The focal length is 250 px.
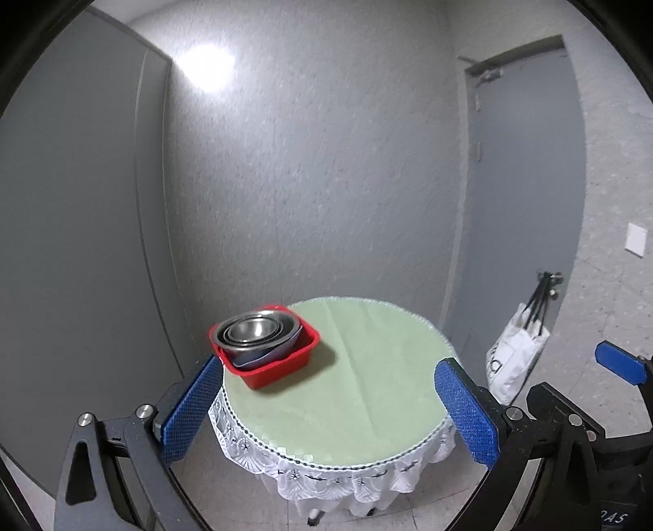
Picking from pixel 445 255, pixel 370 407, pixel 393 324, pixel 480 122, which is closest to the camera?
pixel 370 407

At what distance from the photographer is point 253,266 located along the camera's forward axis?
1573mm

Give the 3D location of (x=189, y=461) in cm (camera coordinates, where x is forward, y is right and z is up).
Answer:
(104.2, -83.3, -107.2)

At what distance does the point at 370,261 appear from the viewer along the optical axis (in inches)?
63.87

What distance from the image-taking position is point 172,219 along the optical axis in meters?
1.403

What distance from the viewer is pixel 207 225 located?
1446mm

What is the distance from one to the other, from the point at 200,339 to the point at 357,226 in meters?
1.433

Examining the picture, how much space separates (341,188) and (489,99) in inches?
44.18

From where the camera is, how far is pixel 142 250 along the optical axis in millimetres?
1110

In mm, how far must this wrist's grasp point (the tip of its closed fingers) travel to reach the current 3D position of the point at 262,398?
524

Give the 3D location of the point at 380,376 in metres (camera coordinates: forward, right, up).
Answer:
(0.631, 0.135, -0.255)

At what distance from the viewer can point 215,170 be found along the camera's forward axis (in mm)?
1333

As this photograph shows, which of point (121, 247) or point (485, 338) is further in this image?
point (485, 338)

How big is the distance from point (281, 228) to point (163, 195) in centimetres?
84.0

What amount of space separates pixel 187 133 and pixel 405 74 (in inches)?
57.69

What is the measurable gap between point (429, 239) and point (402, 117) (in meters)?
0.835

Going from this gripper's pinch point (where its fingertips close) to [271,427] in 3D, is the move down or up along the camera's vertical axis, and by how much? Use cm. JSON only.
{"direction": "down", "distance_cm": 29.2}

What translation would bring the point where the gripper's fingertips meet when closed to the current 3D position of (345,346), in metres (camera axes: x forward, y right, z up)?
(0.613, 0.049, -0.164)

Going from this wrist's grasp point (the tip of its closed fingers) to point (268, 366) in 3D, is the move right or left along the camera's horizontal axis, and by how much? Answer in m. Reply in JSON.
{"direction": "left", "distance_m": 0.150}

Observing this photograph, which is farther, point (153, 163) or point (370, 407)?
point (153, 163)

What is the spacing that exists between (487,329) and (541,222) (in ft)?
2.380

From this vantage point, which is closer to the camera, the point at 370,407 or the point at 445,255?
the point at 370,407

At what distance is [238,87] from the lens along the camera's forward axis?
3.782ft

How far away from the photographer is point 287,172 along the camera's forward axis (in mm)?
1386

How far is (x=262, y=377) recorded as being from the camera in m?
0.574

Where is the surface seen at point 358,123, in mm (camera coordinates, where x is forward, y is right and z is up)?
(1307, 178, 954)

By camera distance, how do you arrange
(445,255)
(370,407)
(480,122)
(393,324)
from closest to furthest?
1. (370,407)
2. (393,324)
3. (480,122)
4. (445,255)
